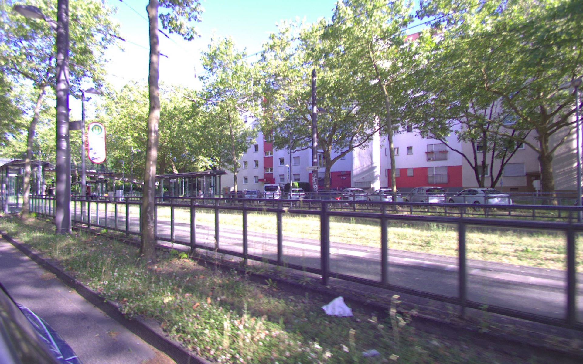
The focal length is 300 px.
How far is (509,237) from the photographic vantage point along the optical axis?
8.31 m

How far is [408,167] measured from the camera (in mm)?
38995

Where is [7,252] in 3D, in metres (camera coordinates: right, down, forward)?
(-6.98, 1.73, 7.57)

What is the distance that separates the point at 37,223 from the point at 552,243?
1628 centimetres

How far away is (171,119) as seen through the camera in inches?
1247

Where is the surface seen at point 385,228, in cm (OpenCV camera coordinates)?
(336, 157, 1035)

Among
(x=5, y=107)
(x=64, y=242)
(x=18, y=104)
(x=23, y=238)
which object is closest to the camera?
(x=64, y=242)

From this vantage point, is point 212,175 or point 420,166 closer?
point 212,175

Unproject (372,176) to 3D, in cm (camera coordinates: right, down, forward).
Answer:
(1056, -59, 3732)

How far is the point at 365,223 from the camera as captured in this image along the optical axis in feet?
39.2

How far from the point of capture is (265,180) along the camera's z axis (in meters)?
51.4

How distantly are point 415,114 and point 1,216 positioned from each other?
27807 mm

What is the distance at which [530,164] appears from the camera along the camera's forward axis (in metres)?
31.9

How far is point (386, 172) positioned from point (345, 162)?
20.4ft

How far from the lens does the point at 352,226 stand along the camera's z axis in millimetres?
11244

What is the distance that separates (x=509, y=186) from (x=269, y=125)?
2682 cm

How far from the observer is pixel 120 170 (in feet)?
172

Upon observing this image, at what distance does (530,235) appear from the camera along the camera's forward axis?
27.8ft

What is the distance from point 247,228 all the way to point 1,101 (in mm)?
21143

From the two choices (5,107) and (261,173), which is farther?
(261,173)

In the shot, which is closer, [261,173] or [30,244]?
[30,244]

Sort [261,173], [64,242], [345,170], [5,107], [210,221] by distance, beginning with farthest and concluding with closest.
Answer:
[261,173], [345,170], [5,107], [210,221], [64,242]

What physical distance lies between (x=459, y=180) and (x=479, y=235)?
3084 centimetres
